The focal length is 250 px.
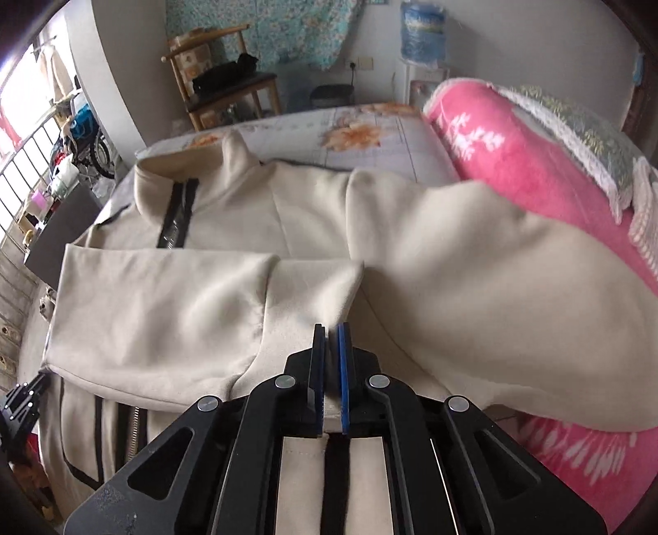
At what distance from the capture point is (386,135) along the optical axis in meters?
0.28

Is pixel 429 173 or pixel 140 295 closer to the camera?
pixel 140 295

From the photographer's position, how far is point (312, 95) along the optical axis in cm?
121.7

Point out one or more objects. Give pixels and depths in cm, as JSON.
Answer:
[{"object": "rolled pink blanket", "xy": [535, 165], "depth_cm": 18.0}, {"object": "jacket", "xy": [247, 214], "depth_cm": 23.5}, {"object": "folded sleeve", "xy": [165, 305], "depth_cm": 16.8}]

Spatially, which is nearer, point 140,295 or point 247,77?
point 140,295

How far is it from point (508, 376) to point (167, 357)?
216mm

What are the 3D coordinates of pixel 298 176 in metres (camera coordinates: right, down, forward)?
(-0.040, -0.100, 0.254)

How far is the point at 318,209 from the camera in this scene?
0.22 meters

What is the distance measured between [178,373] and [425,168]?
0.891ft

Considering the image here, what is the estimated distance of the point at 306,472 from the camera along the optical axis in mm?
101

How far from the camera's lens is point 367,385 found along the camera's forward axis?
2.98 inches

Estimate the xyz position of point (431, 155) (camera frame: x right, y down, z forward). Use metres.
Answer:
(0.103, -0.125, 0.240)

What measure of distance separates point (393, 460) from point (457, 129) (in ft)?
1.27

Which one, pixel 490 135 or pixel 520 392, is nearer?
pixel 520 392

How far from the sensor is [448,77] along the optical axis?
36.64 inches

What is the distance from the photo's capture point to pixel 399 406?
65 millimetres

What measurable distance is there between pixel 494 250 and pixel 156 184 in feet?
1.13

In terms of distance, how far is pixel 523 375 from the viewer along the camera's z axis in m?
0.11
